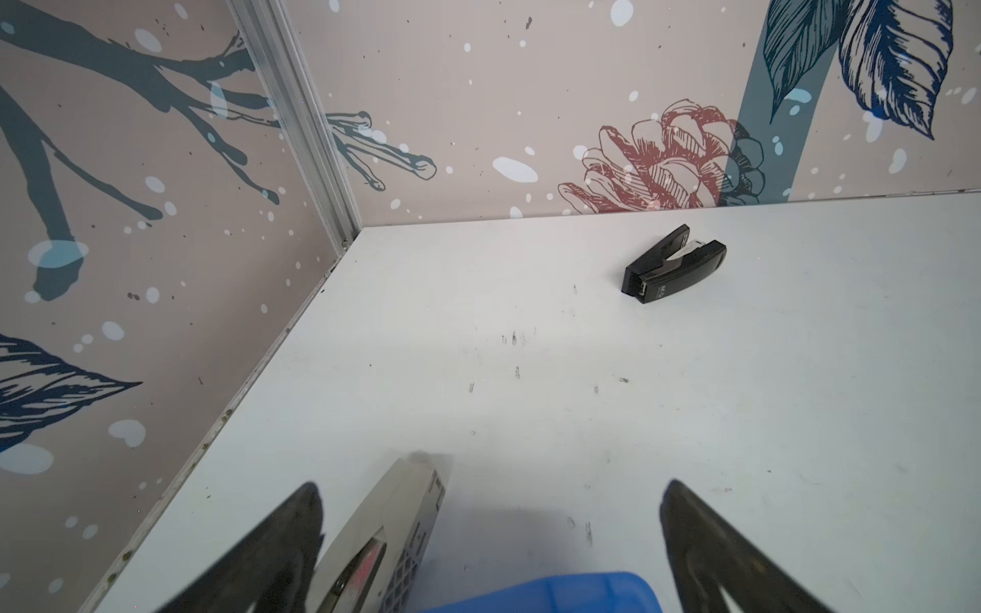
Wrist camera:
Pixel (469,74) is 0.161 m above the table.
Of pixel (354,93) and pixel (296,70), pixel (354,93) is lower.
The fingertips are 0.131 m off the table.
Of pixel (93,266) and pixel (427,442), pixel (93,266) is higher.
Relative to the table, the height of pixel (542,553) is 0.000 m.
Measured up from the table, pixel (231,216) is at 0.090 m.
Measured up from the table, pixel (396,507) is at 0.029 m.
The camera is 0.230 m above the table.
